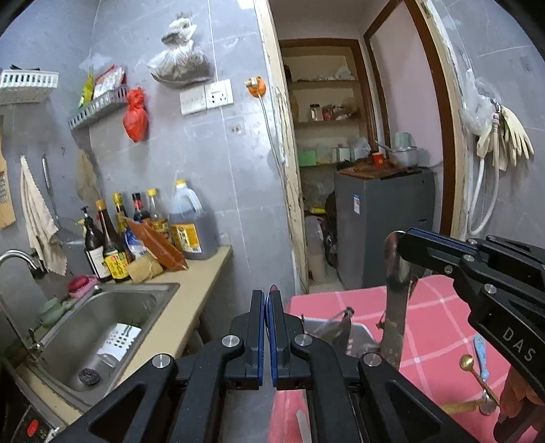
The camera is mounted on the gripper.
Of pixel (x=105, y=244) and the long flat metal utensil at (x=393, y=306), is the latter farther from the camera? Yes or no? No.
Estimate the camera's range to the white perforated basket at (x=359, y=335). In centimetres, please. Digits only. 18.2
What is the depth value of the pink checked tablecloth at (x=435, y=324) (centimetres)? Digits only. 28.1
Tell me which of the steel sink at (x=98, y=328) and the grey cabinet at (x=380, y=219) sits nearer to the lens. steel sink
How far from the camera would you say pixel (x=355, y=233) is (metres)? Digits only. 1.226
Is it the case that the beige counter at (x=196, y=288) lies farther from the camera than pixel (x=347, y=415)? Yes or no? Yes.
